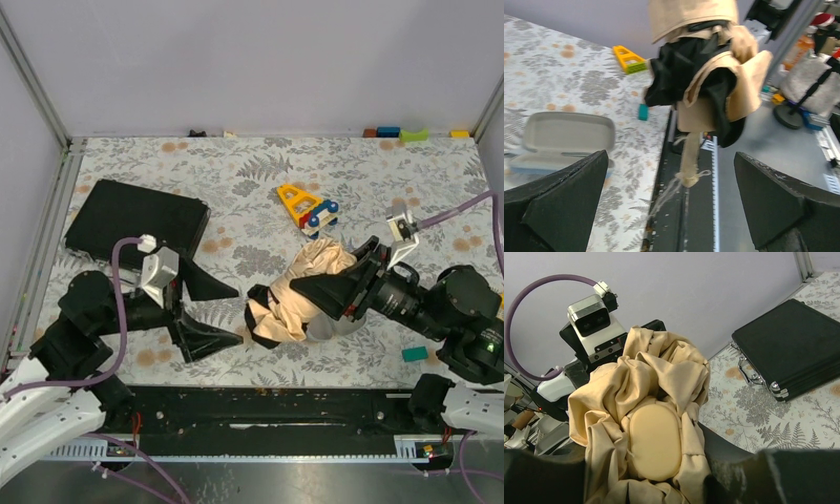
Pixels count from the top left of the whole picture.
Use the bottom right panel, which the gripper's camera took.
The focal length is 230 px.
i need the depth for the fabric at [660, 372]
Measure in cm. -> 8.9 centimetres.
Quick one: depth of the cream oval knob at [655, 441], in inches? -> 3.1 inches.
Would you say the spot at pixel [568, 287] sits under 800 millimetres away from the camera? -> Yes.
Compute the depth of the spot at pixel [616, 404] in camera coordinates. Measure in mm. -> 90 millimetres.
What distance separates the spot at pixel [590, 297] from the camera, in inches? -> 9.9 inches.
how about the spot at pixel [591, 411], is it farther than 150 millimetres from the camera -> No.
